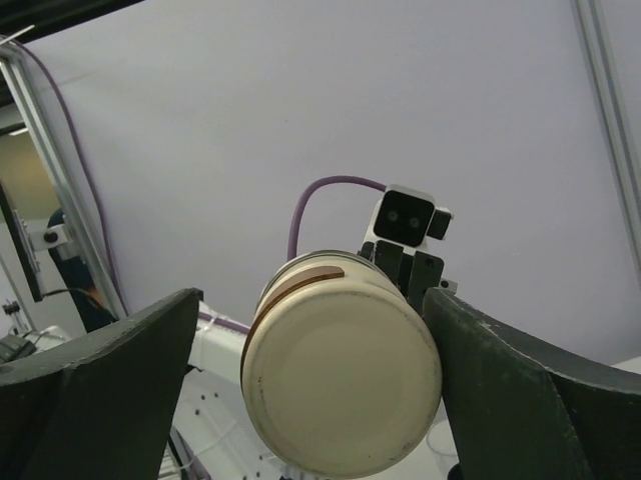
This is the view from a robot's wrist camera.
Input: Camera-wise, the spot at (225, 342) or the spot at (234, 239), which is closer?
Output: The spot at (225, 342).
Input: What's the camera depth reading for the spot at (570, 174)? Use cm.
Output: 75.0 cm.
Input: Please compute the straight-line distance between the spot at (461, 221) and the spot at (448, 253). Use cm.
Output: 6.7 cm.
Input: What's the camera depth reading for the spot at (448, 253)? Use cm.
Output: 77.2 cm.
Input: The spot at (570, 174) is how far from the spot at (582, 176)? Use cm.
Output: 2.4 cm.
